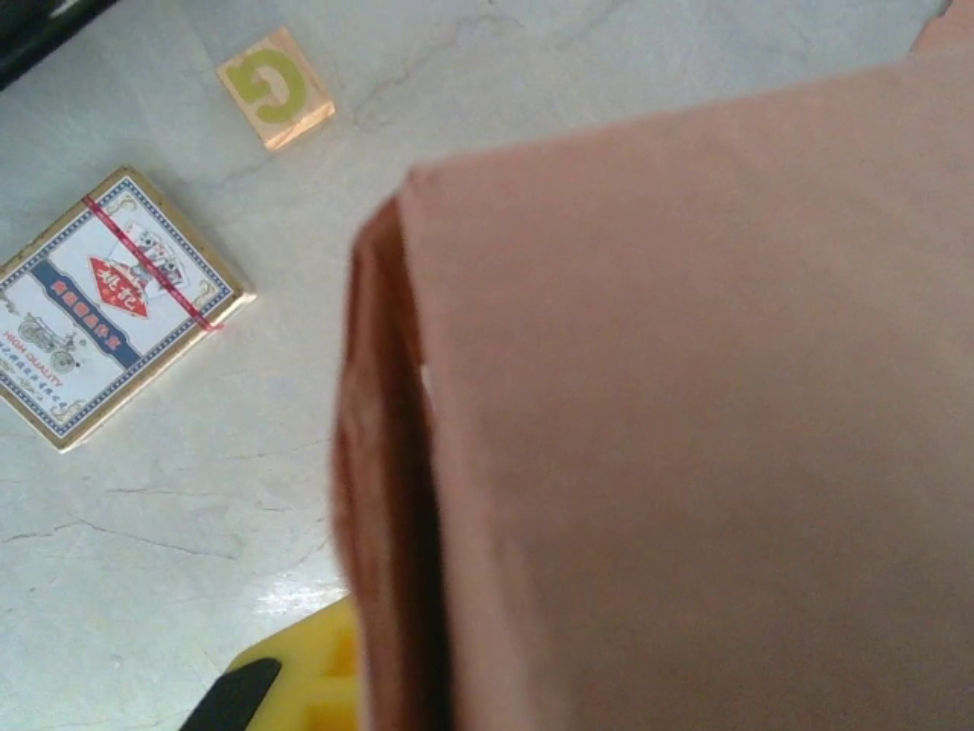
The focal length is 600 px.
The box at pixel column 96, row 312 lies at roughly 20.7 cm from the camera.
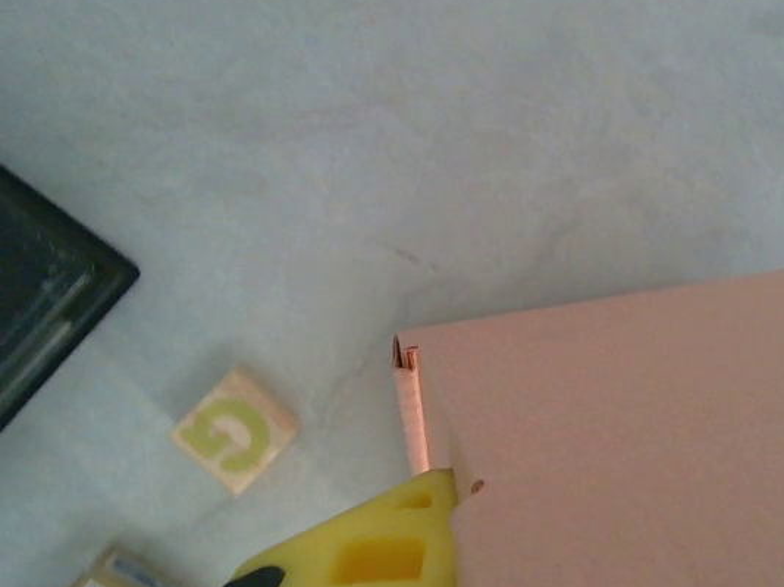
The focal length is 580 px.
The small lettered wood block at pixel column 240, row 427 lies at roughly 18.9 cm from the camera.
